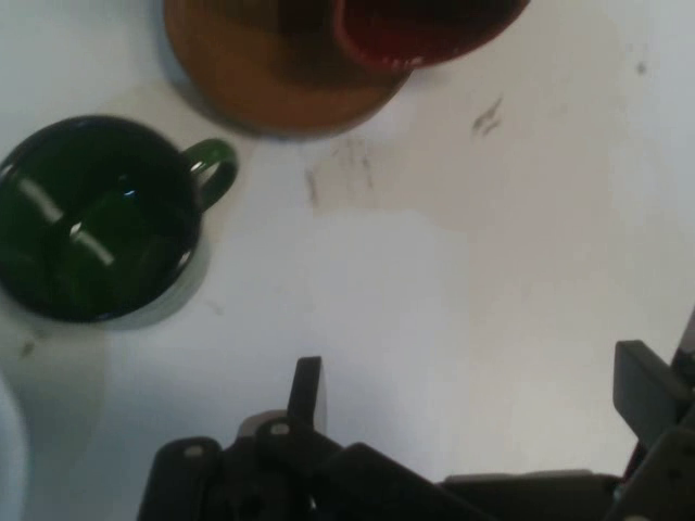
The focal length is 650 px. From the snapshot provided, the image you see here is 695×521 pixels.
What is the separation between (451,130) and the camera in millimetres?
367

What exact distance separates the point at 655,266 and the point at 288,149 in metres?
0.210

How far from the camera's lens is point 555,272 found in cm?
35.6

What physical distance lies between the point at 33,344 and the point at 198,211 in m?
0.121

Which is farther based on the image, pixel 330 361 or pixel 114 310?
pixel 330 361

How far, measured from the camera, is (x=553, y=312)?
352 millimetres

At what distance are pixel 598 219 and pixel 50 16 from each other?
0.318 metres

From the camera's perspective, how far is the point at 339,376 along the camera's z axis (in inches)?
13.11

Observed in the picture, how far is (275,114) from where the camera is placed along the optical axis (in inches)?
13.84

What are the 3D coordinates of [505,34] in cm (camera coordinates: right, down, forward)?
(9.1, -13.1, 38.4)

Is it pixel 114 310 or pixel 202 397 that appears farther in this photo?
pixel 202 397

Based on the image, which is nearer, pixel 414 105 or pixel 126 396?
pixel 126 396

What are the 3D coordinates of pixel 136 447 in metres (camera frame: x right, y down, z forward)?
(-0.101, 0.090, 0.317)

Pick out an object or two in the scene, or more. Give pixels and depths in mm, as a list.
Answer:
- green mug (100, 218): 329 mm

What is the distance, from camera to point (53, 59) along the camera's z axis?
0.351m

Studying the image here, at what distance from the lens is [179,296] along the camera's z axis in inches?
12.38

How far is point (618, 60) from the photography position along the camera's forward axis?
1.273 ft

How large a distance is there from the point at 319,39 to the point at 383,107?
5.2 cm
